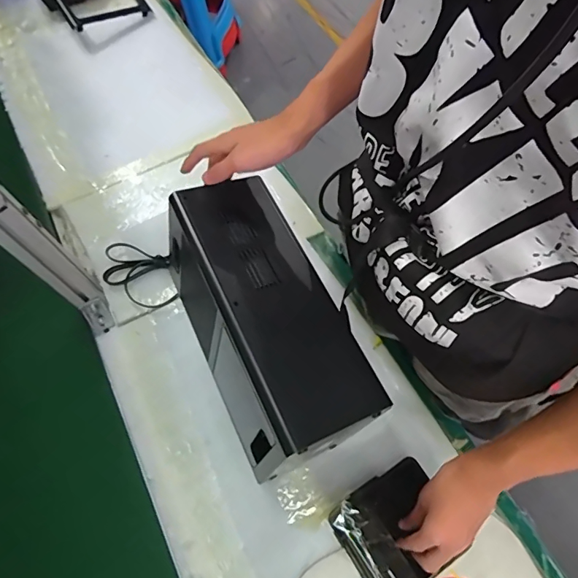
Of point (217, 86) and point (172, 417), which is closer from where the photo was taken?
point (172, 417)

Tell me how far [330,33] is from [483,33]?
2.12 meters

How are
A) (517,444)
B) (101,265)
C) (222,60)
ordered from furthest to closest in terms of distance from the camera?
1. (222,60)
2. (101,265)
3. (517,444)

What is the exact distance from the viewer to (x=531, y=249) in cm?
27.4

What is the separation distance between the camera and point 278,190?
77.2 cm

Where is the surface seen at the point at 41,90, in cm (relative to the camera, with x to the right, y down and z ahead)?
(-53.5, -42.8, 94.7)

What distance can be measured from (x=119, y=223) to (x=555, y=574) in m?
0.85

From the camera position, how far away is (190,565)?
0.56 meters

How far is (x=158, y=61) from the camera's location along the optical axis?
3.413 feet

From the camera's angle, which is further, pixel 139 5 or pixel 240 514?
pixel 139 5

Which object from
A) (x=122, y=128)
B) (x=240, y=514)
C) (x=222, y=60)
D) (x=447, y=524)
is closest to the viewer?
(x=447, y=524)

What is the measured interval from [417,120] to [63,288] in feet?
1.87

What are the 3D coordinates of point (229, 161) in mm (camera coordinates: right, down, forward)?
(-68, -146, 503)

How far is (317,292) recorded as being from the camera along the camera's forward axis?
1.791 feet

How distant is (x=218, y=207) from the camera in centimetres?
56.2

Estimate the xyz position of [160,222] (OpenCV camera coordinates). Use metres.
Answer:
(-0.239, -0.123, 0.814)

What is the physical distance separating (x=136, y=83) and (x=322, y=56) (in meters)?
1.39

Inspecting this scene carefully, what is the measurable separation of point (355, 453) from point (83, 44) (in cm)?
103.3

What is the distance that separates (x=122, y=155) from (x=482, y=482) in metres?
0.88

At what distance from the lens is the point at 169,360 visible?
2.292ft

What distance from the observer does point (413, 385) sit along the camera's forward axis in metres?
0.68

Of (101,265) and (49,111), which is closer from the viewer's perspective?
(101,265)

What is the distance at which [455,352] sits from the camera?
0.39 metres
